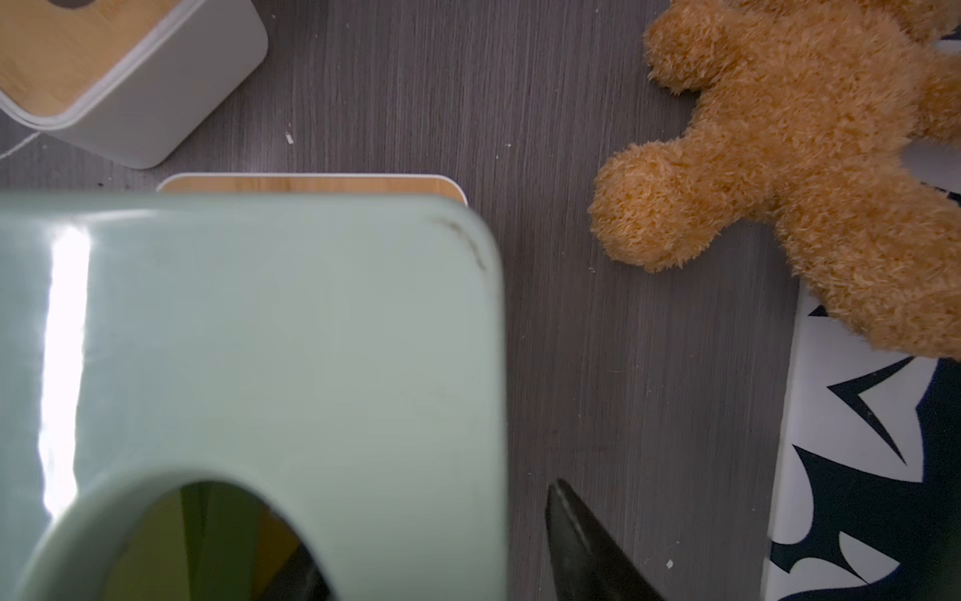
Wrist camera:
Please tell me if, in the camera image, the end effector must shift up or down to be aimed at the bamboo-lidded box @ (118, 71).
Move up in the image.
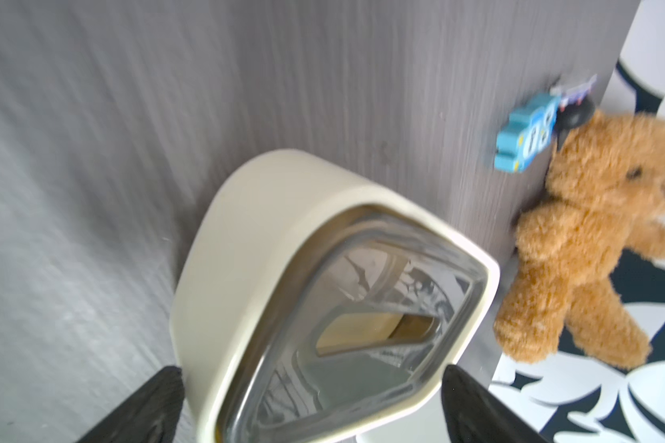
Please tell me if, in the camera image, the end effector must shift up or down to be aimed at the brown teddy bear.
Move up in the image.
